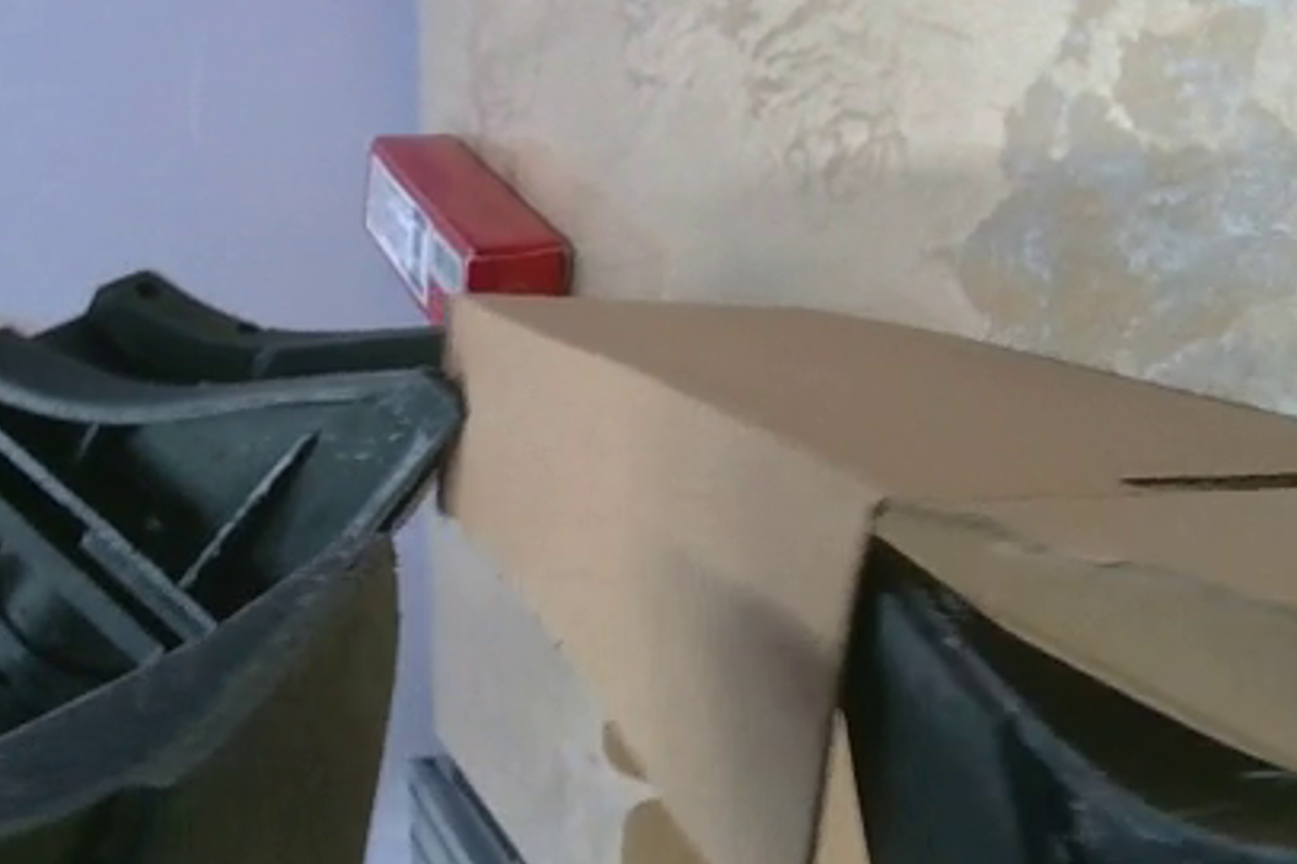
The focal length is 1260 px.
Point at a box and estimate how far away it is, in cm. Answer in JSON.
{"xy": [444, 215], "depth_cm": 49.5}
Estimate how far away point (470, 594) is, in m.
0.639
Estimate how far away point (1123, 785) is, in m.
0.074
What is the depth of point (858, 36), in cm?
28.5
